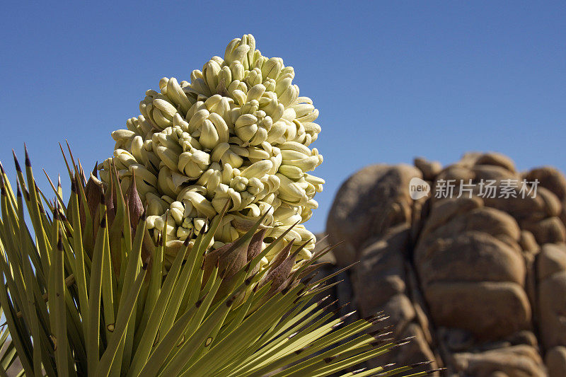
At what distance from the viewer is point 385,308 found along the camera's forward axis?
7660 mm

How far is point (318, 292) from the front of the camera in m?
1.39

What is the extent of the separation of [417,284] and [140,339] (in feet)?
23.8

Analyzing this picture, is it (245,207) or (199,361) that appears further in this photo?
(245,207)

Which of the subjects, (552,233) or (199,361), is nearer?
(199,361)

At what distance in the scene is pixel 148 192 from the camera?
4.18 ft

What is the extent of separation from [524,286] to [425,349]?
5.56 feet

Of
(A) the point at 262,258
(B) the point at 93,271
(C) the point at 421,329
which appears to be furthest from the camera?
(C) the point at 421,329

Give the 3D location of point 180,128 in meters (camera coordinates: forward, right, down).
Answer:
(1.27, -0.25, -0.15)

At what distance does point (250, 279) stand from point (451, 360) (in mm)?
7115

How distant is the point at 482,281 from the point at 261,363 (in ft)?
22.5

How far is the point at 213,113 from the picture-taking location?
1.27 m

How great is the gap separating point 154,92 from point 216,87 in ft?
0.58

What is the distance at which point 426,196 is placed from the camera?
8578mm

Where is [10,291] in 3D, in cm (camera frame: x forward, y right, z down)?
(110, -58, 22)

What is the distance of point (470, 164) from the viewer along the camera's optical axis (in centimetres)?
857

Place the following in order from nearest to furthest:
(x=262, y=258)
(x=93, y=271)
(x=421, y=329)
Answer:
(x=93, y=271)
(x=262, y=258)
(x=421, y=329)

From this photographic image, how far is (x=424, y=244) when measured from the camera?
7961 mm

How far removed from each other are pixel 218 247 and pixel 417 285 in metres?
7.13

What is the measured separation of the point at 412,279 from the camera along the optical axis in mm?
7875

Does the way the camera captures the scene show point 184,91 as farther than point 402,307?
No

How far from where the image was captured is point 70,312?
1097mm

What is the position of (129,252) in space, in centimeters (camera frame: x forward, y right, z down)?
(108, -32, 13)
